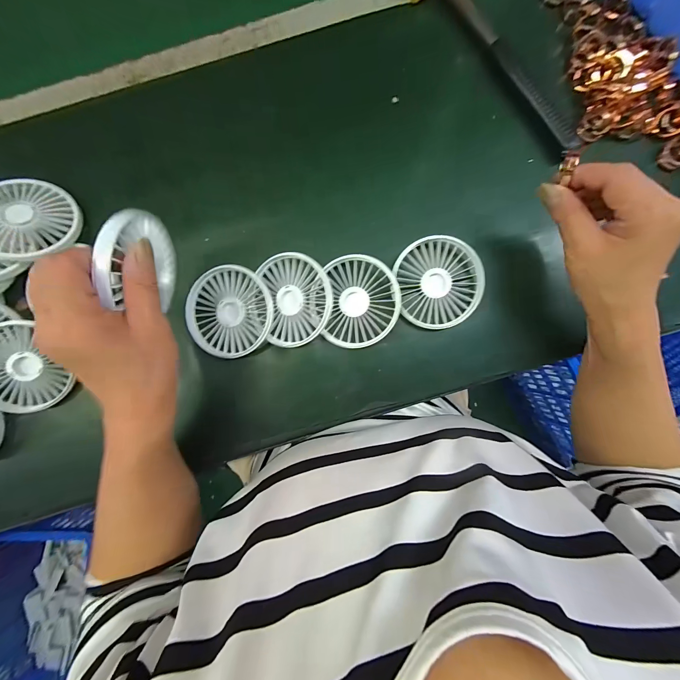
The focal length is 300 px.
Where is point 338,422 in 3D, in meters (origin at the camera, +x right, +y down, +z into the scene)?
(-0.002, 0.085, 0.315)

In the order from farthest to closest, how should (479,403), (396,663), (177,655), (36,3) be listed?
(479,403) → (36,3) → (177,655) → (396,663)

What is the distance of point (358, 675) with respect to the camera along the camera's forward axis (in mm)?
132

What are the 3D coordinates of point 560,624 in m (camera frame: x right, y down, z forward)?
(0.095, 0.123, 0.131)

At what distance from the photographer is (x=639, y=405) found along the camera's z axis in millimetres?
259

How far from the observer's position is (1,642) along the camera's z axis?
795mm

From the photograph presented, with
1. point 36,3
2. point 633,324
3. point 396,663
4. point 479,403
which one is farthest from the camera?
point 479,403

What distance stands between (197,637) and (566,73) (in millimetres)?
556

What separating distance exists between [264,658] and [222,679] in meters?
0.02

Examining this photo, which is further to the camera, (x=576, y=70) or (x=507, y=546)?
(x=576, y=70)

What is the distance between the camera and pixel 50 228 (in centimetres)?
29.3

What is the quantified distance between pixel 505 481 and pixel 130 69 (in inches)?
20.65

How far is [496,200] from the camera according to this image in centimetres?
33.8

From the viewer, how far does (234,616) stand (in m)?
0.17

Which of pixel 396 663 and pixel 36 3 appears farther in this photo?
pixel 36 3

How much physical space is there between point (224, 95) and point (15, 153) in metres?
0.23

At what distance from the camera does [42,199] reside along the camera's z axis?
0.30 m

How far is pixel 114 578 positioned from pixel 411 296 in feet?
1.15

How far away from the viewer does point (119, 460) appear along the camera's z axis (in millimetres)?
226

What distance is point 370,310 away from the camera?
11.78 inches

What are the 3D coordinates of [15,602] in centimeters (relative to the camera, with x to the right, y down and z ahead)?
(-87.8, 71.0, 82.2)

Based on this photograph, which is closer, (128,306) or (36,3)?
(128,306)

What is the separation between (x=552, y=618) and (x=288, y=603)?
126mm
